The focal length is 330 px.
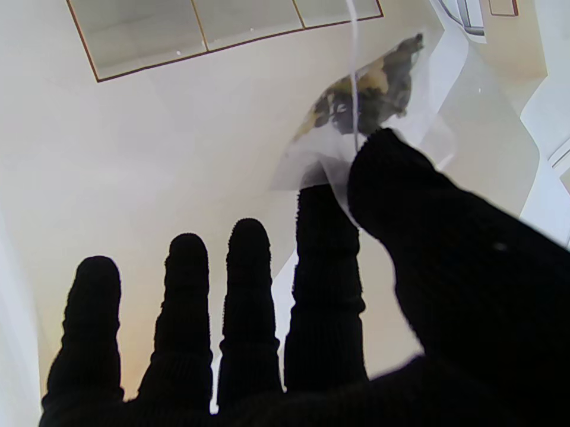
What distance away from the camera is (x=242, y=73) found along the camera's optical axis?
1.176ft

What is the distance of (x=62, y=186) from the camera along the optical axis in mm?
297

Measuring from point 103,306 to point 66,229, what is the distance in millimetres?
234

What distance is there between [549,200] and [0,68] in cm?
72.1

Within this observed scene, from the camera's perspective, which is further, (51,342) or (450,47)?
(450,47)

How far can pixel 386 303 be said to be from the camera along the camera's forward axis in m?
0.398

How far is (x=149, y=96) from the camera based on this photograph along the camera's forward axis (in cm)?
32.6

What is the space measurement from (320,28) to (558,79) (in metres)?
0.515

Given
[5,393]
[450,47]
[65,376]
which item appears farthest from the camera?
[450,47]

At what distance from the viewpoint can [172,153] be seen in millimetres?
332

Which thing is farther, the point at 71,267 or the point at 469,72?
the point at 469,72

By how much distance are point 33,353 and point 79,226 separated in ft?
0.414

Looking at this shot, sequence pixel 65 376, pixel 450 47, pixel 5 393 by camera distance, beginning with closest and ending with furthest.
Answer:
pixel 65 376 → pixel 5 393 → pixel 450 47

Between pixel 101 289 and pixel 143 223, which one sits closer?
pixel 101 289

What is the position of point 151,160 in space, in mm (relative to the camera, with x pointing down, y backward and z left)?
(-55, -325, 138)

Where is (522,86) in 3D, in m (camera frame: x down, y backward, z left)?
(-0.225, -0.608, -0.418)

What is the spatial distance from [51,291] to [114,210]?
9.6 centimetres

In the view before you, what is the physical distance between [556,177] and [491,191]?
18.9cm

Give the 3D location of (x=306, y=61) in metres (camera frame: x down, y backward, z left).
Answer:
(-0.178, -0.385, -0.024)

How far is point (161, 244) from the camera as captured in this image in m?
0.325

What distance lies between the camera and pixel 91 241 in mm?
304

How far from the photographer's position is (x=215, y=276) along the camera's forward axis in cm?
33.9

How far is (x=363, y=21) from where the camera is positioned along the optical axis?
0.410 m
